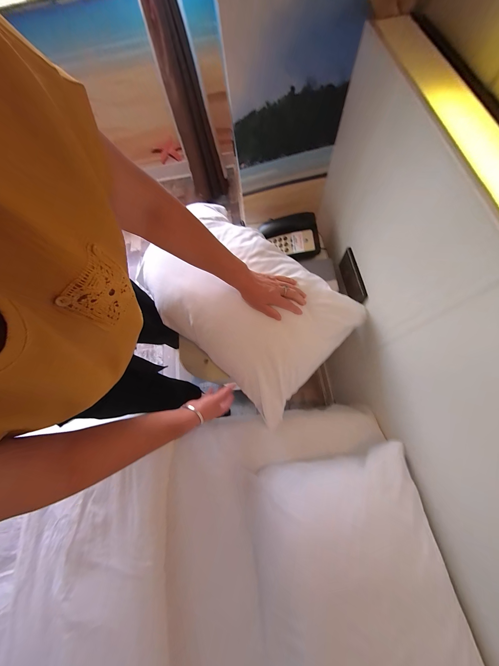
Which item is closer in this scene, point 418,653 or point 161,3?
point 418,653

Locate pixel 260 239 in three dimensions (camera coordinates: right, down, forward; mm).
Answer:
(32, -262, 614)

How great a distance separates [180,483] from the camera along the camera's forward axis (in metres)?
0.604

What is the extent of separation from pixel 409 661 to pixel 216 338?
2.079 ft

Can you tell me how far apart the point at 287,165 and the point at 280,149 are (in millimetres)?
58

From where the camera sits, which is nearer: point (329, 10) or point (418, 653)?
point (418, 653)

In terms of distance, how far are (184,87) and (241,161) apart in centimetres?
87.0

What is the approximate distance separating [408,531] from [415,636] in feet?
0.437

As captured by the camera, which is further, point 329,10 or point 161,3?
point 161,3

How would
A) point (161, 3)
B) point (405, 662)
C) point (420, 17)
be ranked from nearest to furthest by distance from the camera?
point (405, 662) → point (420, 17) → point (161, 3)

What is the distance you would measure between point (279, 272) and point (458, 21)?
60.0 cm

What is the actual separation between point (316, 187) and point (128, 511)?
1.181 metres

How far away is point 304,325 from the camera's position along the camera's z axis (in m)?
0.537

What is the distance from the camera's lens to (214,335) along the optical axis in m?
0.558

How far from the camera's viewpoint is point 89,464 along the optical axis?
0.988 feet

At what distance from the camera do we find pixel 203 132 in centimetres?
130.8

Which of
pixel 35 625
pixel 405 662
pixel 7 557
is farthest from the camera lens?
pixel 7 557

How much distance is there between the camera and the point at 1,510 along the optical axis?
0.757 feet

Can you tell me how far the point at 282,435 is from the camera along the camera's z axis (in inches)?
25.87

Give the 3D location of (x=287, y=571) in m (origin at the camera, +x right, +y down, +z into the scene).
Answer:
(0.074, 0.465, 0.426)

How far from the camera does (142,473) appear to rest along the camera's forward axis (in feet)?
1.997

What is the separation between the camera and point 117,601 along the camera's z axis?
0.515 m

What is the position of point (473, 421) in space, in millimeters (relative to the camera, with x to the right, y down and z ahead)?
(469, 184, 457)
